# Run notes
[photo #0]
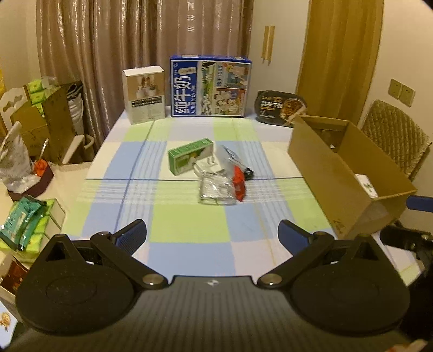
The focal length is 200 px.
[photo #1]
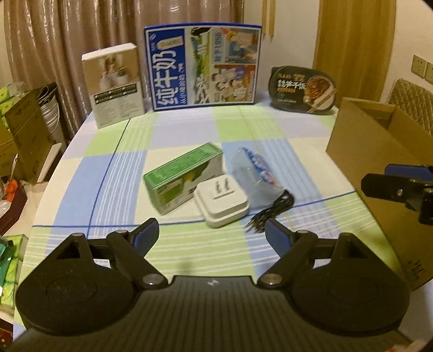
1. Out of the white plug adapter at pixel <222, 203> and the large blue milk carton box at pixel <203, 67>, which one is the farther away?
large blue milk carton box
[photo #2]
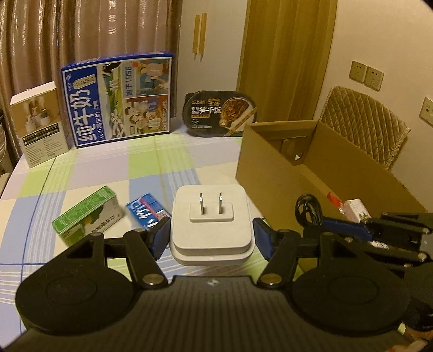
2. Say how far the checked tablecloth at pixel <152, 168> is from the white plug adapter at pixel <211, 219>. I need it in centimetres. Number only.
33.1
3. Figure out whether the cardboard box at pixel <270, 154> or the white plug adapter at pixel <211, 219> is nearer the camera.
white plug adapter
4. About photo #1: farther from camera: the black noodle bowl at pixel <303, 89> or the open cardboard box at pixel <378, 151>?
black noodle bowl
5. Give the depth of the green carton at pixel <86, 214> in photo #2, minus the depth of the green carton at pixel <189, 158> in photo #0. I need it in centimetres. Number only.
-23.3
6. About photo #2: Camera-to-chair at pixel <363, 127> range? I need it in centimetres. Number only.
65.3
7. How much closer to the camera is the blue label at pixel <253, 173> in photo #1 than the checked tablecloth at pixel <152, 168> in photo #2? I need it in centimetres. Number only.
17.2
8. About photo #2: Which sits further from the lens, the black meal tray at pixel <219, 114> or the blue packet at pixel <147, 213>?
black meal tray
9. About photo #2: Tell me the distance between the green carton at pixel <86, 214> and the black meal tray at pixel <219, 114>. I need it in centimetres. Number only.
41.9
